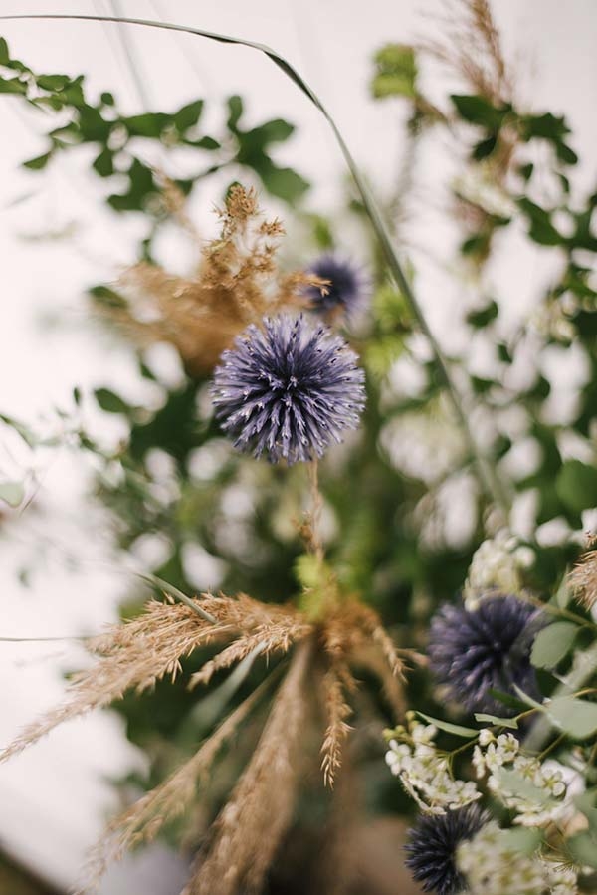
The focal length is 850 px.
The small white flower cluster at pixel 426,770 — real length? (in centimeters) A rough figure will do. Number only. 3
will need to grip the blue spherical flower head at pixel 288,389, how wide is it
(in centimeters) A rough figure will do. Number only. 4
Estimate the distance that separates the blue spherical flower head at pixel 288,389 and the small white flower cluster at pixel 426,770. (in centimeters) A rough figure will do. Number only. 11
